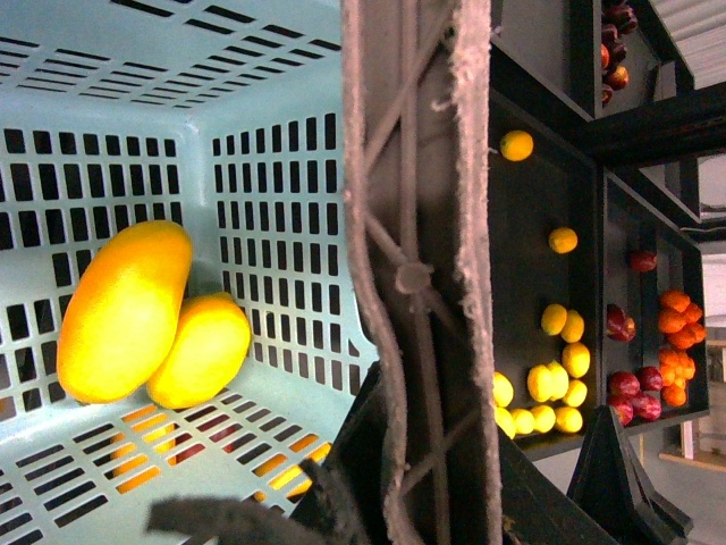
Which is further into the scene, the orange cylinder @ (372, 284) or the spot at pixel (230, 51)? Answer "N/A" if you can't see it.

N/A

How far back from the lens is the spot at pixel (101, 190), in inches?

11.1 inches

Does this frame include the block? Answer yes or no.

no

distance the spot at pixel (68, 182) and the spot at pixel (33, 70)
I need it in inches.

3.0 inches

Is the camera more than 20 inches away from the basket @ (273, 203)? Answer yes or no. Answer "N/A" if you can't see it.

no

